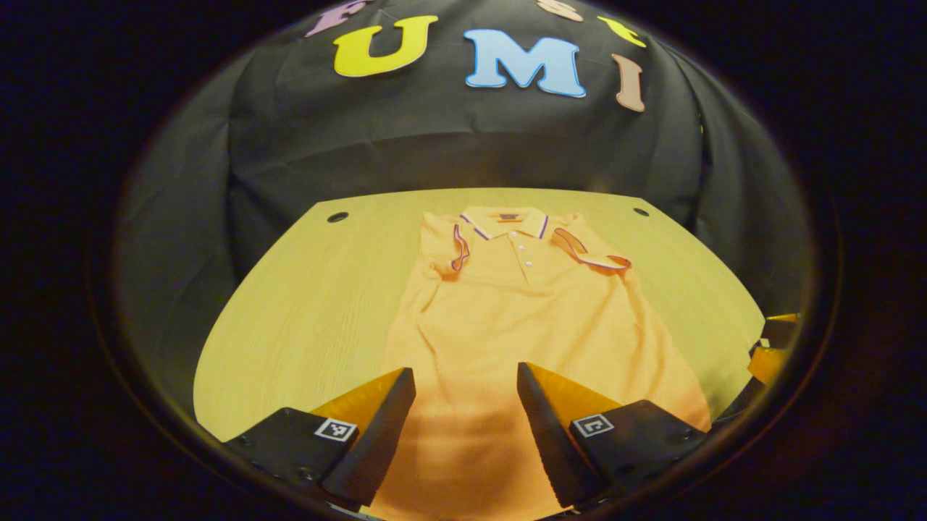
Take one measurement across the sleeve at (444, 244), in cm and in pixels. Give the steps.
Real size ≈ 8.3 cm
Edge pixels: (420, 242), (468, 246)
Apparent size = √((468 - 420)² + (246 - 242)²) = 48 px
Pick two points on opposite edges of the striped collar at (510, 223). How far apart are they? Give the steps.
Real size ≈ 15.6 cm
Edge pixels: (469, 222), (546, 224)
Apparent size = √((546 - 469)² + (224 - 222)²) = 77 px
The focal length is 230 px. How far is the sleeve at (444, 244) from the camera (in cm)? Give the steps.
Distance = focal length × real size / apparent size = 230 × 8.3 / 48 = 39.8 cm
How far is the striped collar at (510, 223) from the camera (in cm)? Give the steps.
Distance = focal length × real size / apparent size = 230 × 15.6 / 77 = 46.6 cm
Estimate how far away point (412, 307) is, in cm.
26.9
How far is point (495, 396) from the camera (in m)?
0.182
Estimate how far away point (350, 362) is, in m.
0.206
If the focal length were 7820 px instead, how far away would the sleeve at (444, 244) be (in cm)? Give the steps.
Distance = focal length × real size / apparent size = 7820 × 8.3 / 48 = 1352.2 cm
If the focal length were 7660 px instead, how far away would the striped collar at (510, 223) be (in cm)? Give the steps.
Distance = focal length × real size / apparent size = 7660 × 15.6 / 77 = 1551.9 cm
